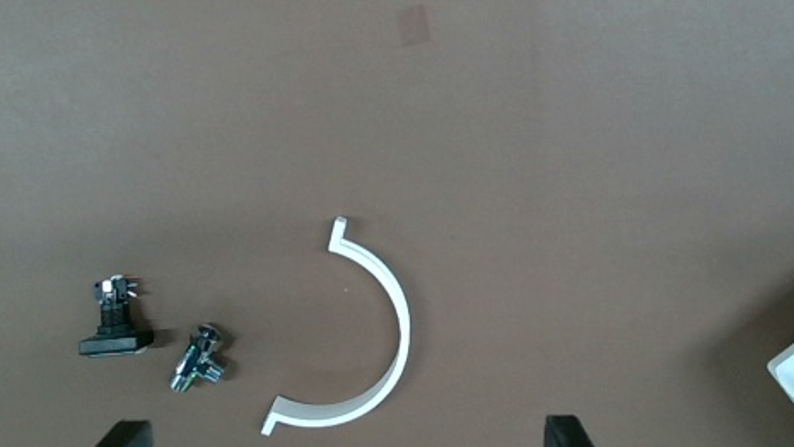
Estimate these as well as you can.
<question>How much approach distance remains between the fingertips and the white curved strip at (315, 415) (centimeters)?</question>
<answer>38.5 cm along the approach axis.</answer>
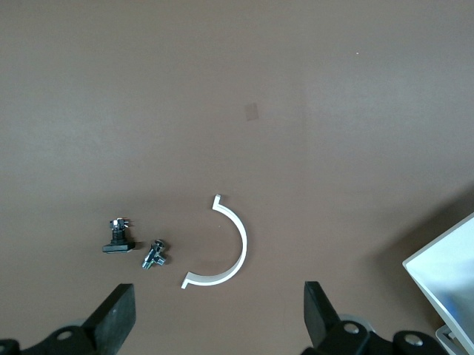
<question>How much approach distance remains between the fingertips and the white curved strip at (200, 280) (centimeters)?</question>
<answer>38.3 cm along the approach axis.</answer>
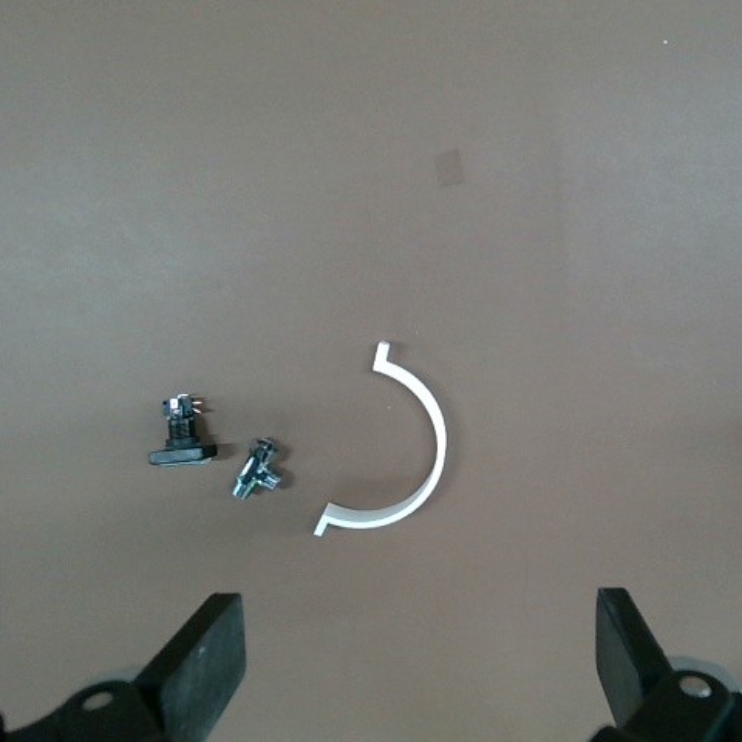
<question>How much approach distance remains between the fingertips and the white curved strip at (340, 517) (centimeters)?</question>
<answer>40.3 cm along the approach axis.</answer>
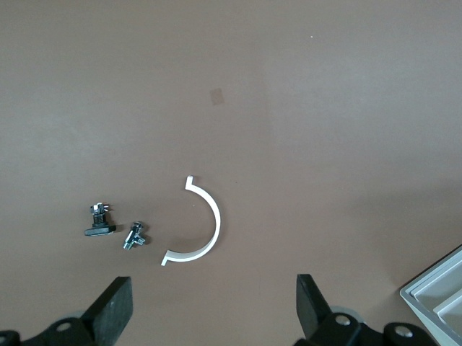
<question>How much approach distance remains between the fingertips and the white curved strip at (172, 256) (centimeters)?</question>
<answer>40.9 cm along the approach axis.</answer>
